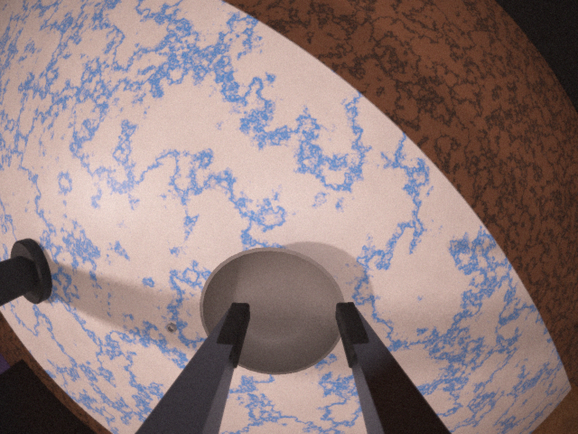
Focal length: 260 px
Shift needed to aim at the nut at <170, 329>, excluding any forward motion, in millimeters? Just the number. Use signs: + is right and up. -> (-125, -105)
Tell me the sideways distance I'd have to cover to line up with the bowl at <276, 306>. Answer in millimeters. Just the number. Count right as positive. -> -14
Operator here: in the gripper camera, should I jog up or down to aim at the surface at <309, 351>? -> down
Would you say the surface at <309, 351> is left or right of the gripper? -> right
gripper pushed 60 mm where it points... still short of the bowl at <276, 306>? True or false? -> true
